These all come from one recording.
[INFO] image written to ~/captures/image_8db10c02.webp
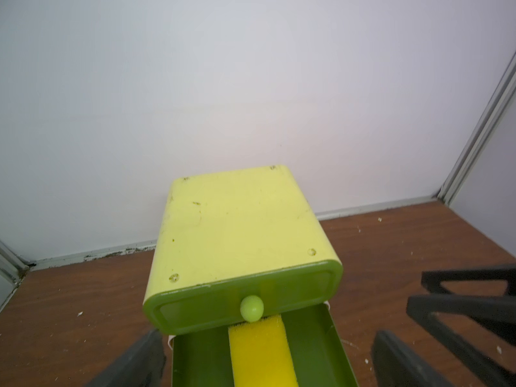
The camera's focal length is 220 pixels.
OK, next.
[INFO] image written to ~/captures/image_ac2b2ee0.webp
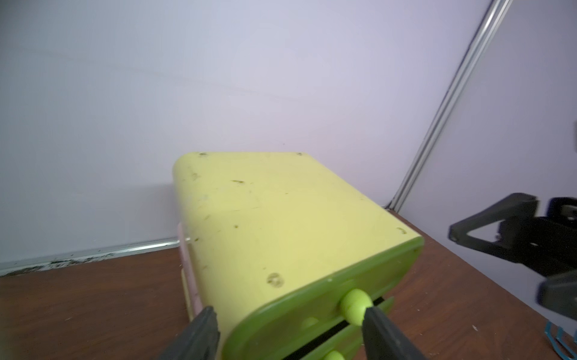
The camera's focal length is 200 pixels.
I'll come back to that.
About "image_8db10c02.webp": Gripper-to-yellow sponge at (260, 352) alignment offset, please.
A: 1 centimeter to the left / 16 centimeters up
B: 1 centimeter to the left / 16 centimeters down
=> B
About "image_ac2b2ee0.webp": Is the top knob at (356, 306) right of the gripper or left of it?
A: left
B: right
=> B
